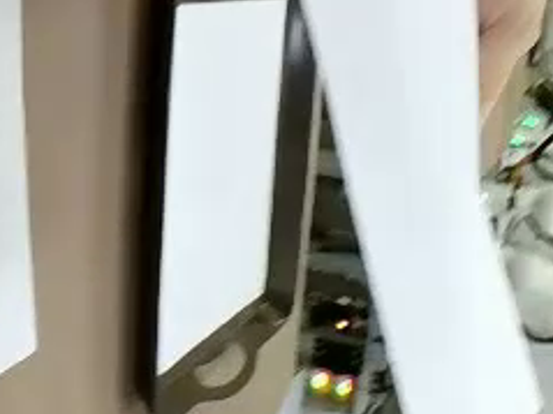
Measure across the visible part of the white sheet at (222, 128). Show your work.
Actual span ≈ 29.8 cm
Edges: (209, 335), (231, 0)
Span in pixels = √((231 − 209)² + (335 − 0)²) = 336 px
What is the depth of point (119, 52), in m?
0.55
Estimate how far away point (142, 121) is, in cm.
58.9
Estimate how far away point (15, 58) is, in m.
0.45
